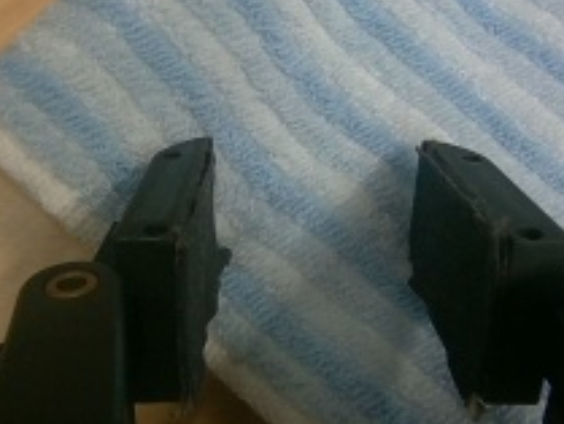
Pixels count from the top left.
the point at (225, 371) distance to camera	9.8 centimeters.
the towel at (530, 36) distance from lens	14.0 centimeters.
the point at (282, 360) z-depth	9.6 centimeters.
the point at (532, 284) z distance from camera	7.5 centimeters.
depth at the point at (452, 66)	12.2 centimeters.
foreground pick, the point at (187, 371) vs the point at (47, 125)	The point at (187, 371).
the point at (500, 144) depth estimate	11.8 centimeters.
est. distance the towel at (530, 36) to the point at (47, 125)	11.2 centimeters.
